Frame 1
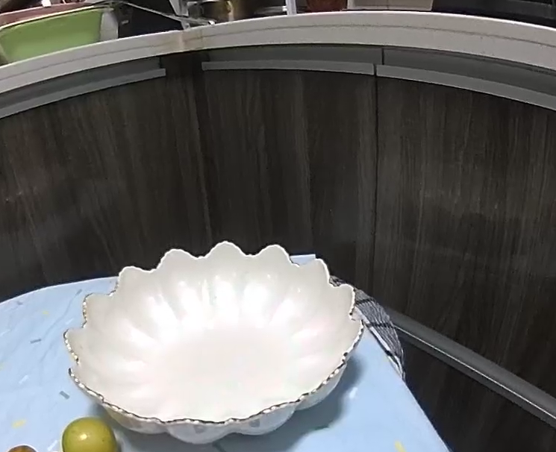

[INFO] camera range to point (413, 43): 450 mm
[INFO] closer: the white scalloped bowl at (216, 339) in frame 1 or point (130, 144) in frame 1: the white scalloped bowl at (216, 339) in frame 1
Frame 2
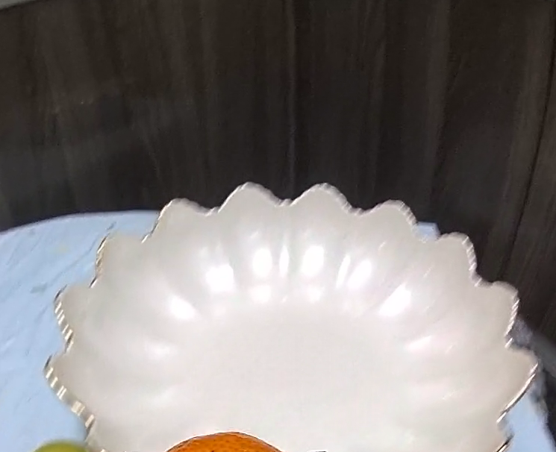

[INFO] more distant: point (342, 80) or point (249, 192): point (342, 80)
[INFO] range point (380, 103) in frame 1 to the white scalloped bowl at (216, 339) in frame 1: 339 mm
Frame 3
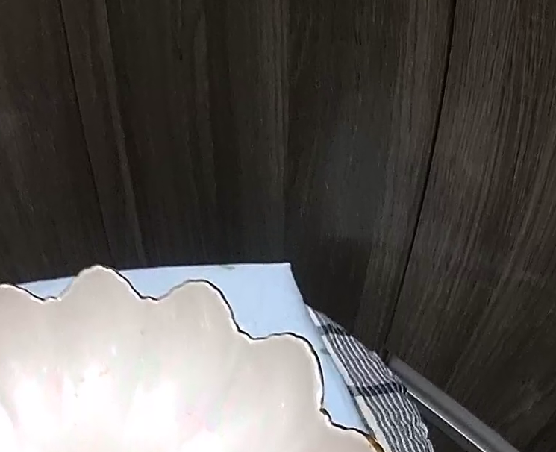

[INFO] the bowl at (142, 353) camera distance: 237 mm
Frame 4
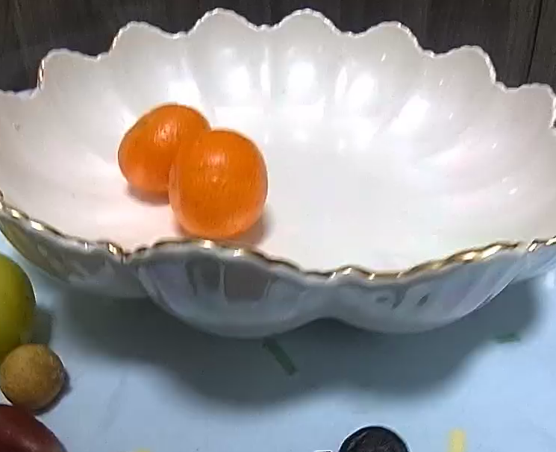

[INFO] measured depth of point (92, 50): 507 mm
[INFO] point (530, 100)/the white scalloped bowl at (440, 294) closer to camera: the white scalloped bowl at (440, 294)
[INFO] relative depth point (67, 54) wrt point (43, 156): 40 mm
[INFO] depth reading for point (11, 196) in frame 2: 511 mm
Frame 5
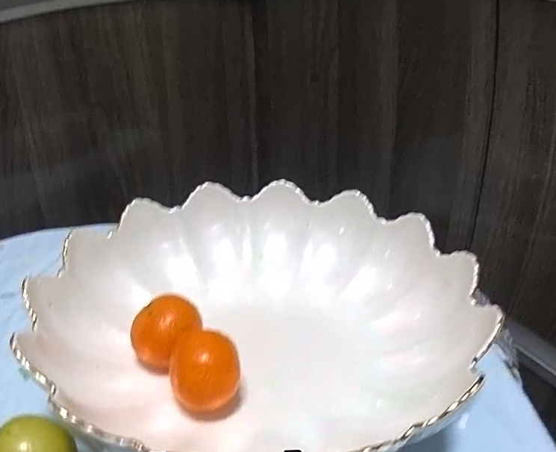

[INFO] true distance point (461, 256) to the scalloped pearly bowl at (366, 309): 84 mm
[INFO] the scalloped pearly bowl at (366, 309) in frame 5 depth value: 333 mm
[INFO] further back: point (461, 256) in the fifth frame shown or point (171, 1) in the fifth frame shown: point (171, 1) in the fifth frame shown
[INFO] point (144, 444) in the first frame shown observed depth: 358 mm
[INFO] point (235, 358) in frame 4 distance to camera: 152 mm
